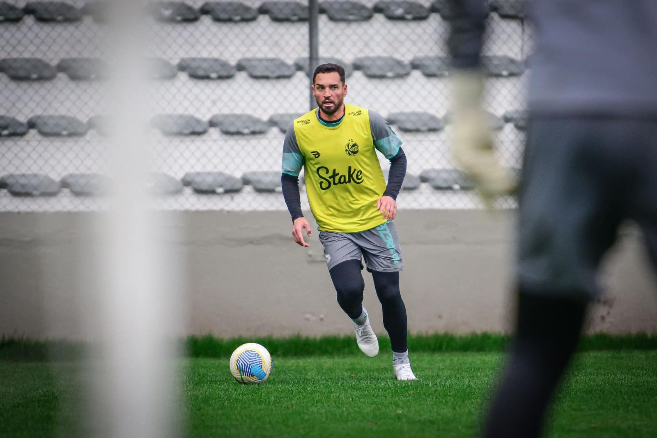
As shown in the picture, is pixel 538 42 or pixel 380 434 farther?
pixel 380 434

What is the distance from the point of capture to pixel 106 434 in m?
5.20

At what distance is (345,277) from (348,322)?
4446 mm

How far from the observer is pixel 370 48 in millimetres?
14266

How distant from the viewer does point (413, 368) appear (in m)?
11.0

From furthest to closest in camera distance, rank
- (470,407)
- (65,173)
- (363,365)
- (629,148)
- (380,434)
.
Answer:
(65,173) → (363,365) → (470,407) → (380,434) → (629,148)

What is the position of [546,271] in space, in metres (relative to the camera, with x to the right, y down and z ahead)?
(0.46, 0.11, 3.16)

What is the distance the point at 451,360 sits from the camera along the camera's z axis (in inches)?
475

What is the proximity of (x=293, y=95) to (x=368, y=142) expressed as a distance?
4.33 metres

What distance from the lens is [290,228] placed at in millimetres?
14125

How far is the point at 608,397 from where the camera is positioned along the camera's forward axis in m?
7.90

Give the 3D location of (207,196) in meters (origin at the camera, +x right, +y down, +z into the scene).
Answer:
(-1.15, -0.21, 14.20)

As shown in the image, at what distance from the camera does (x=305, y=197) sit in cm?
1412

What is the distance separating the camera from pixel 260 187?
46.4 ft

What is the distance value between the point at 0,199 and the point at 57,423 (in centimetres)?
750

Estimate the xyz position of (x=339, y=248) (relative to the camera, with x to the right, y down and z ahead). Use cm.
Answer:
(7, 19, 973)

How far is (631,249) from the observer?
550 inches

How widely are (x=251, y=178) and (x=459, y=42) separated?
35.7 feet

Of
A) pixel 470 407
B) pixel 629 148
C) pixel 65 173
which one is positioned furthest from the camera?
pixel 65 173

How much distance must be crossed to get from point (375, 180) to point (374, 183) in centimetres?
4

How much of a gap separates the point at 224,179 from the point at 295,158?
411 cm

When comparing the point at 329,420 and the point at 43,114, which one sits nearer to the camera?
the point at 329,420

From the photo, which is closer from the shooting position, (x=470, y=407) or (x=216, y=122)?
(x=470, y=407)
